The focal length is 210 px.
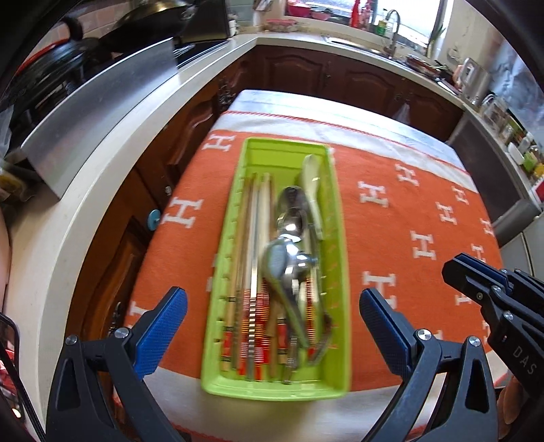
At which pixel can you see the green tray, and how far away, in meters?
(335, 218), 0.216 meters

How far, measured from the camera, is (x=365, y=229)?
258mm

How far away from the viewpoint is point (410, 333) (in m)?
0.07

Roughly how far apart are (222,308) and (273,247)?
80 millimetres

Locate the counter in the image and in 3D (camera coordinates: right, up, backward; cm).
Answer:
(112, 160), at (-17.9, 8.0, -17.7)

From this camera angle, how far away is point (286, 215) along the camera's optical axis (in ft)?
0.77

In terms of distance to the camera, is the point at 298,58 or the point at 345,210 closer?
the point at 345,210

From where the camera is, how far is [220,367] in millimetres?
163

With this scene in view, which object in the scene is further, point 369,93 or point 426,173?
point 369,93

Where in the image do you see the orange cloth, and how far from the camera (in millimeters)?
[408, 218], 273 millimeters

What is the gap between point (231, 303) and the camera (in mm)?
199

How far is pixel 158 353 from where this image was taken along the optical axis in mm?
73

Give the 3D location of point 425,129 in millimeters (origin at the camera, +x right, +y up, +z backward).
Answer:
(838, 546, -798)

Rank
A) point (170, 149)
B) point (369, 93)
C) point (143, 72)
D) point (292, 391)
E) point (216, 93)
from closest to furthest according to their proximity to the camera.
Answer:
point (292, 391), point (143, 72), point (170, 149), point (216, 93), point (369, 93)

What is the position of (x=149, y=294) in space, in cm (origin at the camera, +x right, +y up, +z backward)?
(-13.6, -7.1, -20.0)

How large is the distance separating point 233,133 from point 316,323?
0.33m

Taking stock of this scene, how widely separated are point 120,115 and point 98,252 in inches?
7.80

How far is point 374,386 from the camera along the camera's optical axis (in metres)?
0.16

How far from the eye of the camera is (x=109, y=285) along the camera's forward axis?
0.23 m

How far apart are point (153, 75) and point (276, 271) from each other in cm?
37.9
